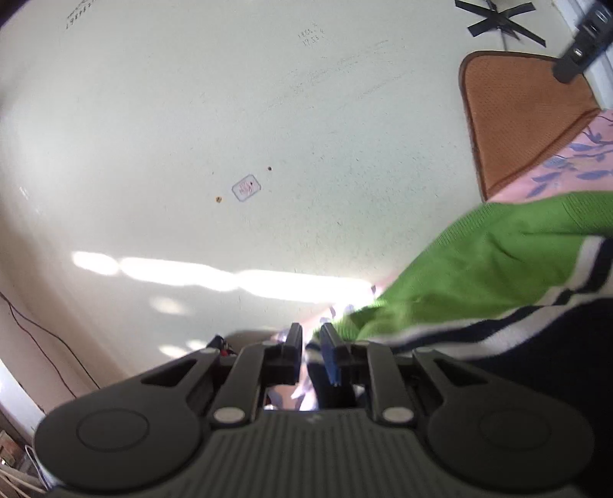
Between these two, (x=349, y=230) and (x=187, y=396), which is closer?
(x=187, y=396)

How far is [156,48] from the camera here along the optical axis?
27.2 cm

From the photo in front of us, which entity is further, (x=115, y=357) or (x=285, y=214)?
(x=115, y=357)

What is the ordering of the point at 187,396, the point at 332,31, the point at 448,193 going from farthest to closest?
the point at 448,193 → the point at 332,31 → the point at 187,396

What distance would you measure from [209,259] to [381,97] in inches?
12.64

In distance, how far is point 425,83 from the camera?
31.2cm

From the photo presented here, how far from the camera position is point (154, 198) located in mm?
348

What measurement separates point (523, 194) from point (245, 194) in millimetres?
377

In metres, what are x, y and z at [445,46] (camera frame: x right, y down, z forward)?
(0.191, -0.312, 0.290)

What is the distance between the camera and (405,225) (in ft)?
1.237

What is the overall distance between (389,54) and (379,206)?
8.48 inches

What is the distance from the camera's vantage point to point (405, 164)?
1.147 ft

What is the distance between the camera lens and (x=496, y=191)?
348 mm

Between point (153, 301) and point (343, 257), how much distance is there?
0.302 metres

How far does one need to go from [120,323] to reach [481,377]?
519 mm

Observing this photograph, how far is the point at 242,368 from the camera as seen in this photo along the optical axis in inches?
3.27

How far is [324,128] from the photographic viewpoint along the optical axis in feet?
1.089

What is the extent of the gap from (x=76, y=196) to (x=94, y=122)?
0.122 m

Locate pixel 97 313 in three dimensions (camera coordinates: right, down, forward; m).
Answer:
(-0.387, 0.090, 0.402)

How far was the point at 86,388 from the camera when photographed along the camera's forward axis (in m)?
0.444

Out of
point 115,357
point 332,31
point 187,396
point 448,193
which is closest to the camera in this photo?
point 187,396

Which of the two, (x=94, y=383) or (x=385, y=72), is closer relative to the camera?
(x=385, y=72)

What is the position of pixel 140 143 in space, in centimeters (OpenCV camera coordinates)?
(-24.0, -16.7, 32.0)
